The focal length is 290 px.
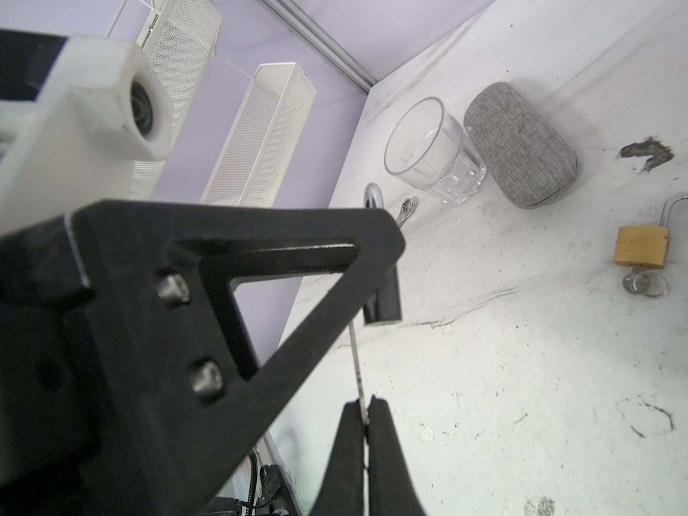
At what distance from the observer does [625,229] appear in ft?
0.607

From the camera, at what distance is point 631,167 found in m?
0.201

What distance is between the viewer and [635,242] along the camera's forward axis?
178 mm

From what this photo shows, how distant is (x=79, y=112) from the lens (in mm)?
96

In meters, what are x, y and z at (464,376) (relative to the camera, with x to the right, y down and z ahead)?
(0.110, 0.101, 0.260)

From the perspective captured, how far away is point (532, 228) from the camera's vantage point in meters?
0.249

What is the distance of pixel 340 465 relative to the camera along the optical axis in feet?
0.224

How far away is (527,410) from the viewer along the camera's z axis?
0.210 metres

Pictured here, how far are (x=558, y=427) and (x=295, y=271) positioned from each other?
0.208m

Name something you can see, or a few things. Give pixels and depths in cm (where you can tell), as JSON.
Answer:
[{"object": "key", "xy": [356, 357]}, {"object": "brass padlock", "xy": [640, 245], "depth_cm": 17.5}, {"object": "black padlock", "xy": [387, 295], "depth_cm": 9.5}]

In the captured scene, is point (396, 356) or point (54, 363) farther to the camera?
point (396, 356)

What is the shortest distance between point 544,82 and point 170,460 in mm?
392

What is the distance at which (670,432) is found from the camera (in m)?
0.150

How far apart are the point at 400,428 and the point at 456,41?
0.523 meters

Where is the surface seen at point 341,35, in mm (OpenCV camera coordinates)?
(-3, -454, 619)

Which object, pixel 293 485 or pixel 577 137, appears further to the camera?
pixel 293 485

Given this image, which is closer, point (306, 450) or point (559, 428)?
point (559, 428)

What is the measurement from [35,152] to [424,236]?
33.5 centimetres
